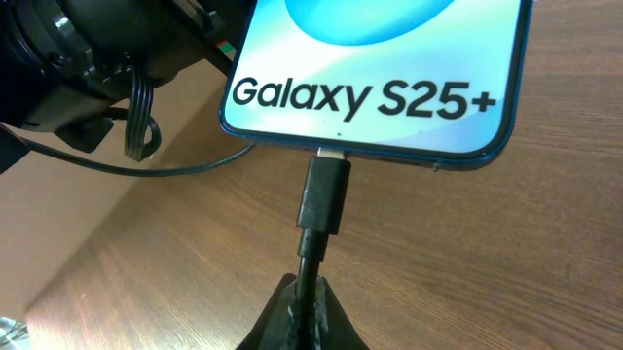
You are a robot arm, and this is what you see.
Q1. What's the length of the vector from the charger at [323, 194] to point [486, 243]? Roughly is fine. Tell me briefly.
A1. Roughly 0.26 meters in a straight line.

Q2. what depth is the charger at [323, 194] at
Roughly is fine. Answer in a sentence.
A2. The depth is 0.08 meters.

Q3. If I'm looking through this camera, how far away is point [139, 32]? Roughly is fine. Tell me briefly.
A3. Approximately 0.11 meters.

